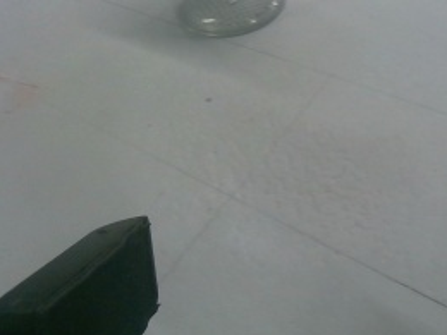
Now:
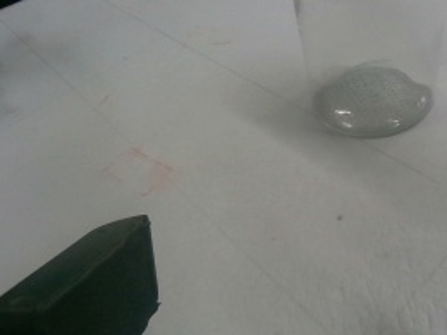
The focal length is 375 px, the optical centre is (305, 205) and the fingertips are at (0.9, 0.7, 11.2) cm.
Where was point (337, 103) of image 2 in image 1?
[200, 12]
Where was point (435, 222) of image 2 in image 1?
[290, 90]
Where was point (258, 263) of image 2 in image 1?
[137, 146]
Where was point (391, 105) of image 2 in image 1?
[248, 8]
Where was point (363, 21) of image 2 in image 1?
out of view
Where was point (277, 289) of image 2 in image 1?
[158, 162]
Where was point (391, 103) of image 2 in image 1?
[248, 7]
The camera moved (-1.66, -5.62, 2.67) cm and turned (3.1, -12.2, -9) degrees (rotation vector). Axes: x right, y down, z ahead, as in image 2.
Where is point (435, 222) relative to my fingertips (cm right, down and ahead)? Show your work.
In image 1: (290, 90)
Lens distortion: small
Corrected for the turn = (290, 90) rotated by (-3.1, 12.2, 9) degrees = (387, 115)
Disparity in y = 115 − 222 = -107 px
Pixels from centre = 115 − 205 = -90 px
Depth = (focal length × move down − pixels from centre × move ahead) / disparity = (375 × (-5.62) − (-90) × 2.67) / (-107) = (-2107.5 − (-240.3)) / (-107) = -1867.2 / (-107) = 17.5 cm
Right of the camera = (x − centre x) × depth / focal length = (435 − 305) × 17.5 / 375 = 6.1 cm
Down from the camera = (y − centre y) × depth / focal length = (222 − 205) × 17.5 / 375 = 0.8 cm
From the fingertips = (right, down, depth) − fingertips = (6.1, 0.8, 17.5) − (0.9, 0.7, 11.2) = (5.2, 0.1, 6.3) cm
Between the fingers? no
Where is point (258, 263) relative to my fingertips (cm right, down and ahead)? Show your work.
In image 1: (137, 146)
Lens distortion: small
Corrected for the turn = (137, 146) rotated by (-3.1, 12.2, 9) degrees = (235, 152)
Disparity in y = 152 − 263 = -111 px
Pixels from centre = 152 − 205 = -53 px
Depth = (focal length × move down − pixels from centre × move ahead) / disparity = (375 × (-5.62) − (-53) × 2.67) / (-111) = (-2107.5 − (-141.51)) / (-111) = -1965.99 / (-111) = 17.7 cm
Right of the camera = (x − centre x) × depth / focal length = (258 − 305) × 17.7 / 375 = -2.2 cm
Down from the camera = (y − centre y) × depth / focal length = (263 − 205) × 17.7 / 375 = 2.7 cm
From the fingertips = (right, down, depth) − fingertips = (-2.2, 2.7, 17.7) − (0.9, 0.7, 11.2) = (-3.1, 2.0, 6.5) cm
Between the fingers? no
